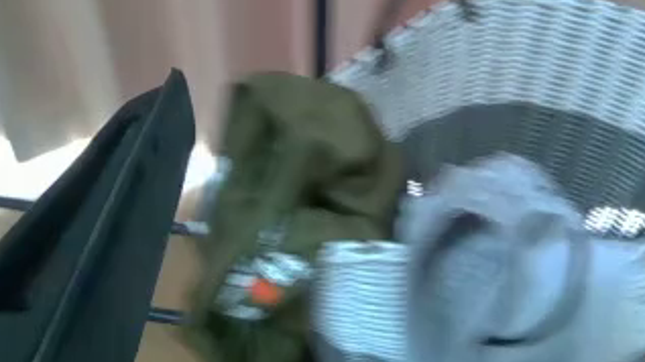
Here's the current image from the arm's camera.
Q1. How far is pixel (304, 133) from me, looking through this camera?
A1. Approximately 46.6 centimeters

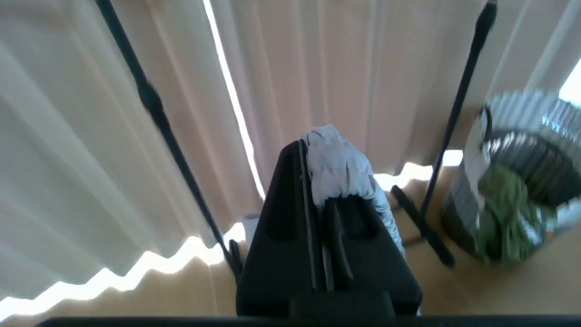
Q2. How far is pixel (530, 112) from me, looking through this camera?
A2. Approximately 104.3 centimeters

